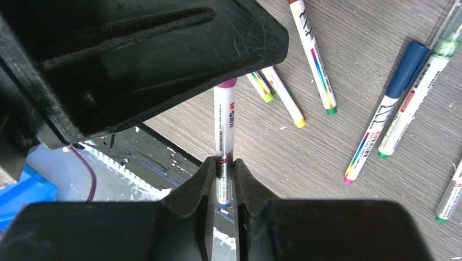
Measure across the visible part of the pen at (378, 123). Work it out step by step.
True size ≈ 13.8 cm
Endpoints: (348, 183), (420, 44)
Apparent size = sqrt((420 - 348)^2 + (183 - 44)^2) = 157 px
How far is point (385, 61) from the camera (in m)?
0.181
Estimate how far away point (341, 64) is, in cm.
19.4
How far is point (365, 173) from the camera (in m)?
0.240
